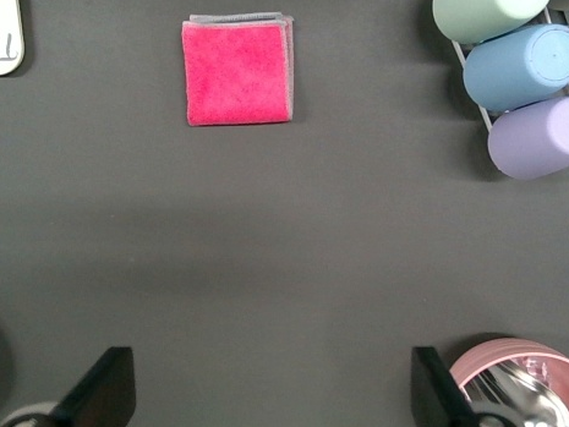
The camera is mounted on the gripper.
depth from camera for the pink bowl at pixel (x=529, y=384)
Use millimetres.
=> 567 mm.
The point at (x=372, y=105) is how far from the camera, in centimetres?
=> 54.9 cm.
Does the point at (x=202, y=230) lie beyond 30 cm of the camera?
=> Yes.
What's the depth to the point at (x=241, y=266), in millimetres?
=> 610 mm.
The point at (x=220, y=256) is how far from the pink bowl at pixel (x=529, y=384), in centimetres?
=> 40.7 cm.
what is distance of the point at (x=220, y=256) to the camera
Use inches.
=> 23.9 in.
